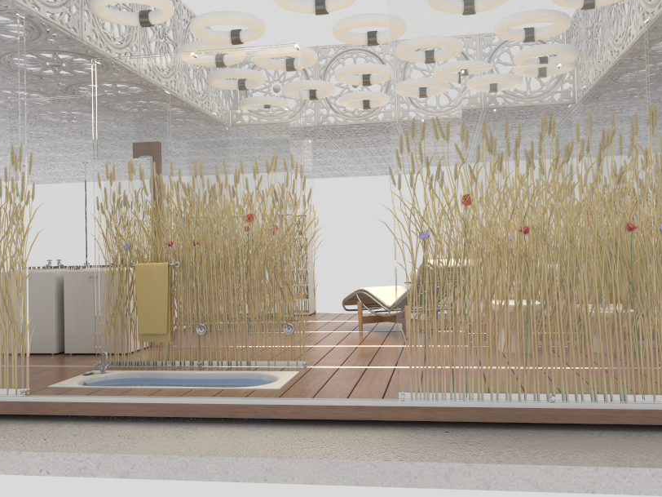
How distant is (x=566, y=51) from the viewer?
4.27 meters

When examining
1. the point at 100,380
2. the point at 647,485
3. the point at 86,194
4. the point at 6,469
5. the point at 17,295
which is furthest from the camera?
the point at 86,194

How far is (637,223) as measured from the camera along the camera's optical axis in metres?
4.22

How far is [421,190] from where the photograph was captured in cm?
441

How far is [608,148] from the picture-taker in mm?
4239

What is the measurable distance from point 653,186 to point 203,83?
11.6ft

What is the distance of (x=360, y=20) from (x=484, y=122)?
272cm

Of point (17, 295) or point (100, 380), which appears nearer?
point (17, 295)

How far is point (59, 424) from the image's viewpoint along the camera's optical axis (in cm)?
471

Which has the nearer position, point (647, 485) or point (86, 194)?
point (647, 485)

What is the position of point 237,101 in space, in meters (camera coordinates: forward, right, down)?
(5.87, -0.76, -1.20)

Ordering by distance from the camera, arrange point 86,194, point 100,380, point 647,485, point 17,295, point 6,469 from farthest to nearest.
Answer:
point 86,194 > point 100,380 > point 17,295 > point 6,469 > point 647,485

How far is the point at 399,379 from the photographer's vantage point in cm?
442

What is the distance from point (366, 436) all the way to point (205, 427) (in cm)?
104

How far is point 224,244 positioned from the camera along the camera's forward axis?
5.89m

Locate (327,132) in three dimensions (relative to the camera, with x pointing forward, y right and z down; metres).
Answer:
(11.35, -0.06, -1.82)

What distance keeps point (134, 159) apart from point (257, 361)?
1967mm

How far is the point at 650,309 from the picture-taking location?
13.8 ft

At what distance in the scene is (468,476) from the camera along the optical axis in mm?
3699

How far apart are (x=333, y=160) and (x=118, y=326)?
932 cm

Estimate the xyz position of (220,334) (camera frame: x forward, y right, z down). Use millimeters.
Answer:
(5891, -901, 697)

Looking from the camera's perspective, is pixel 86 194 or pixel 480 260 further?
pixel 86 194

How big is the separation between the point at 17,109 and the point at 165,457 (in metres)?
2.56
